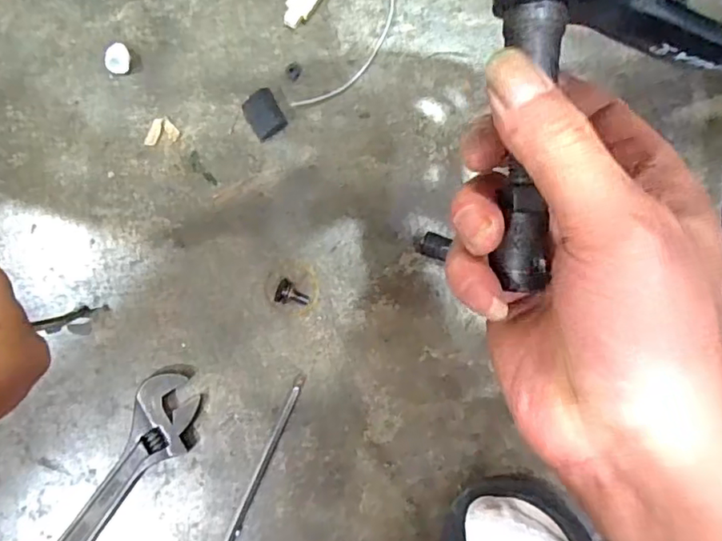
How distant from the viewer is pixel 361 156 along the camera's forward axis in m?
0.466

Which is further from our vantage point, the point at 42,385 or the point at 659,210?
the point at 42,385

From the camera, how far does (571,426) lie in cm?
18.1

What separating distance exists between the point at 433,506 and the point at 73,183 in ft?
1.336

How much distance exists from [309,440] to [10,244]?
1.016 ft

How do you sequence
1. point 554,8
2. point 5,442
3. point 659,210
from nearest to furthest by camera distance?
1. point 659,210
2. point 554,8
3. point 5,442

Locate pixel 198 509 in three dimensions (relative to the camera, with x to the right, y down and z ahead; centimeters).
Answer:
(-13.5, 19.9, 46.2)

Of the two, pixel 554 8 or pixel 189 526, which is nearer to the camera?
pixel 554 8

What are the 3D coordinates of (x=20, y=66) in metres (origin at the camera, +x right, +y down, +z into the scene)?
(-0.301, -0.181, 0.469)

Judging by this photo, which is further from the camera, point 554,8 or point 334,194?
point 334,194

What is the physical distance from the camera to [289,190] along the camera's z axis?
467 millimetres

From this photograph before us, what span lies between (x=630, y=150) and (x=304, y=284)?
307 millimetres

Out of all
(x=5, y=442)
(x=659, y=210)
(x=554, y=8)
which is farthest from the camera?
(x=5, y=442)

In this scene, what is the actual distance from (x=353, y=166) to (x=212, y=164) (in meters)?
0.121

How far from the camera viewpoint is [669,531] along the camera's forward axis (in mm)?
172

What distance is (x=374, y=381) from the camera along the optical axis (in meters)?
0.466

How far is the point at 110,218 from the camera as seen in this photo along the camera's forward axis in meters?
0.468

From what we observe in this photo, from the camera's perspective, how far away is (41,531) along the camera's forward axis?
1.506 ft

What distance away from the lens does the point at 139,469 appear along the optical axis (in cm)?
45.5

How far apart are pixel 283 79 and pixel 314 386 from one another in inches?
10.30

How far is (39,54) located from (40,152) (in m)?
0.088

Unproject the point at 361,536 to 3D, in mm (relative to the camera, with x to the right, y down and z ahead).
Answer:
(-1, 217, 461)

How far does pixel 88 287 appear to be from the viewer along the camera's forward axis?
0.465 metres
